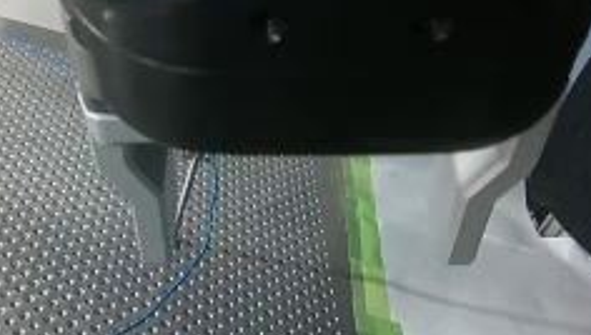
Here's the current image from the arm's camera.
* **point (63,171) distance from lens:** 80.4 centimeters
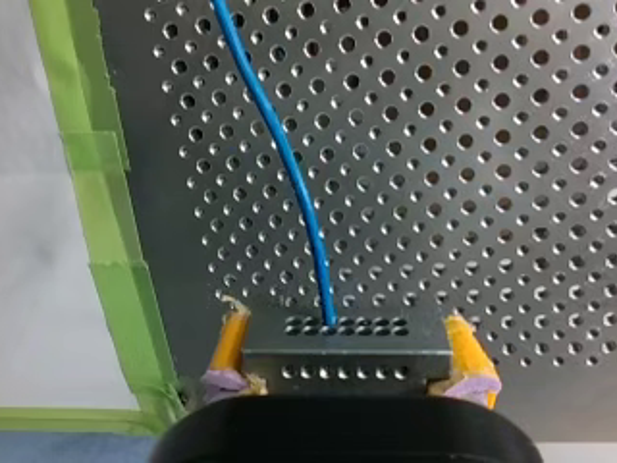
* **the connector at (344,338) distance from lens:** 11.6 centimeters
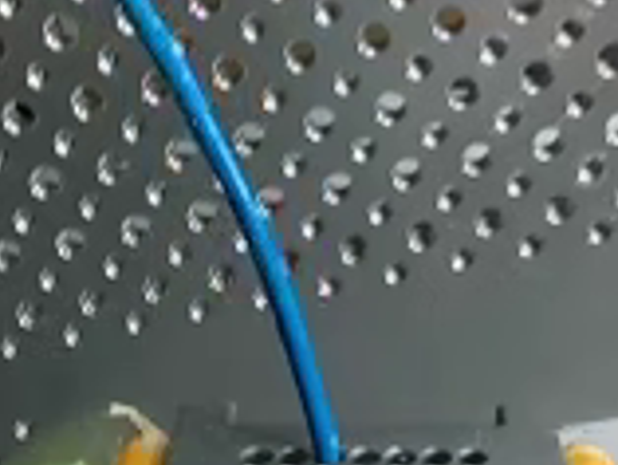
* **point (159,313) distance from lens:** 35.7 centimeters
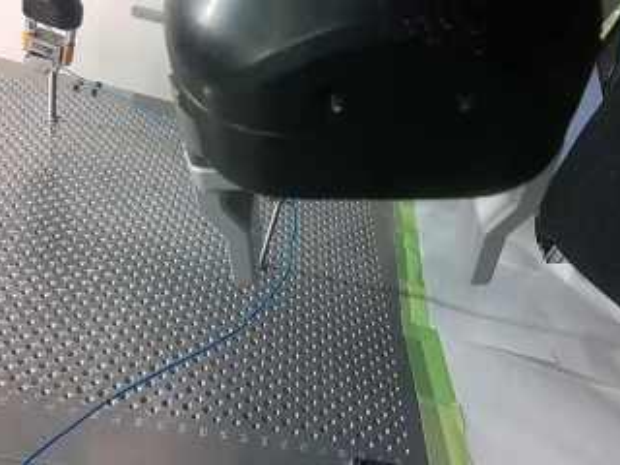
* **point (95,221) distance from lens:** 75.4 centimeters
